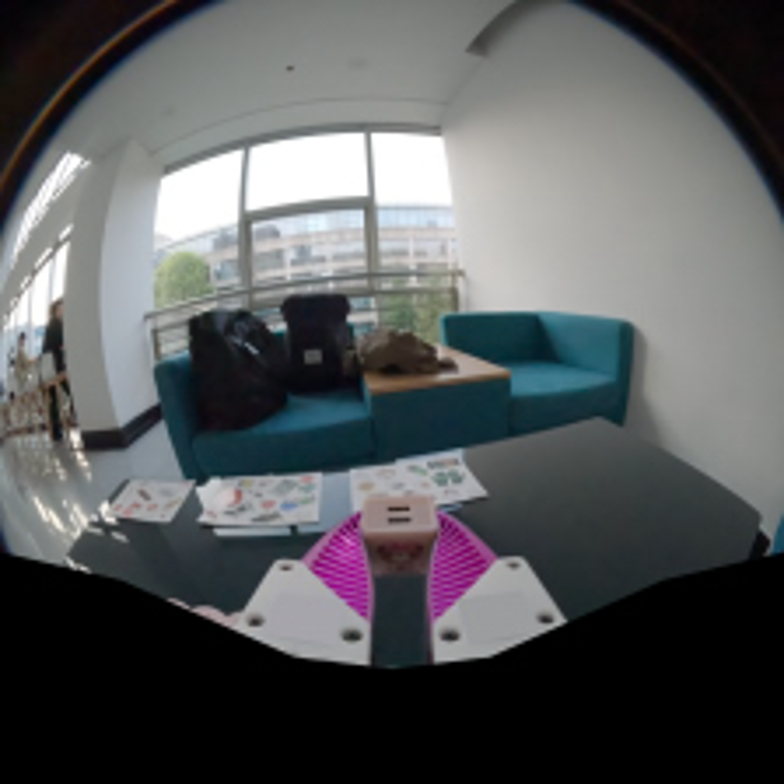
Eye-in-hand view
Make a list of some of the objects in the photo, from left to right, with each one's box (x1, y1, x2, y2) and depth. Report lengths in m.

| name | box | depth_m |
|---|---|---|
| teal sofa | [154, 312, 634, 483] | 1.330 |
| black backpack | [189, 308, 287, 430] | 0.873 |
| sticker sheet | [200, 472, 322, 525] | 0.480 |
| black backpack | [280, 294, 357, 392] | 1.257 |
| sticker sheet | [350, 466, 420, 514] | 0.527 |
| brown bag | [357, 329, 455, 374] | 0.992 |
| wooden side table | [364, 346, 511, 458] | 0.915 |
| sticker sheet | [396, 452, 486, 508] | 0.525 |

